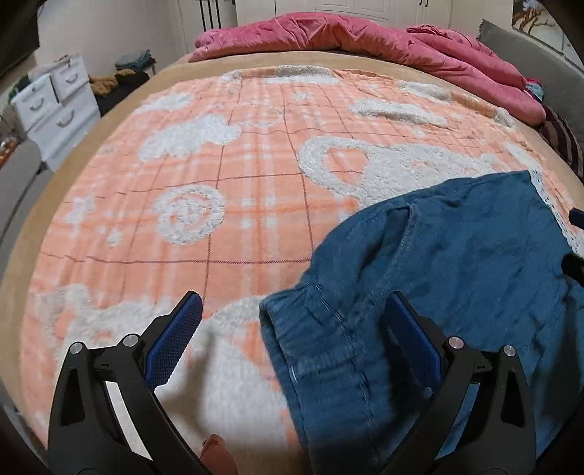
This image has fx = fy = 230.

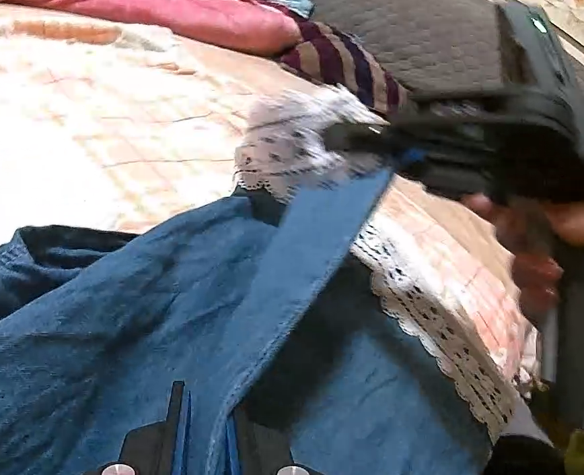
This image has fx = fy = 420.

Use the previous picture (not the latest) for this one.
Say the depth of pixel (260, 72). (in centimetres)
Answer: 37.5 centimetres.
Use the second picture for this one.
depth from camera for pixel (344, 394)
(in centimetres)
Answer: 19.6 centimetres.
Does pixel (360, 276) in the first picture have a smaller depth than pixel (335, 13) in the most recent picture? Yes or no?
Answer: Yes.
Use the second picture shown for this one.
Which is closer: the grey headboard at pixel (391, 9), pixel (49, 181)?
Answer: Pixel (49, 181).
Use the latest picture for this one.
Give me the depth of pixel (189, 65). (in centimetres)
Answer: 57.8 centimetres.
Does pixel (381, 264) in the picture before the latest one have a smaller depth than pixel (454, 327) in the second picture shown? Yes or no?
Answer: Yes.
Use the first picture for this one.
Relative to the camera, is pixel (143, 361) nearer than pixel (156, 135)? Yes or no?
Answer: Yes.
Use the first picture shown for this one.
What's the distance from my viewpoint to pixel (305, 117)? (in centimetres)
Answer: 26.6 centimetres.
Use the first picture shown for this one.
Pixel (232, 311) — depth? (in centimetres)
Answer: 13.4 centimetres.
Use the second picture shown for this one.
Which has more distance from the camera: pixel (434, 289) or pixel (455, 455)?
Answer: Pixel (434, 289).
